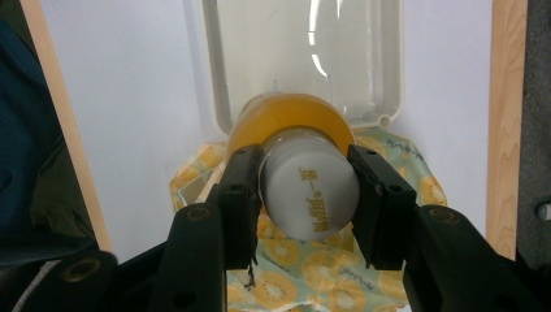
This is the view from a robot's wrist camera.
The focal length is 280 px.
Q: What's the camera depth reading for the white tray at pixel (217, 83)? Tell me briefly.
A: Looks like 30.7 cm.
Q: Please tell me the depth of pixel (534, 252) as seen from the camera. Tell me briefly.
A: Around 113.5 cm.
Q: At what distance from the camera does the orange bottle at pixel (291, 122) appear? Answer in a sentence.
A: I'd estimate 12.5 cm.
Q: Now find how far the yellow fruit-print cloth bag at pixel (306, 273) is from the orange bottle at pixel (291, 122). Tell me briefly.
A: 21.7 cm
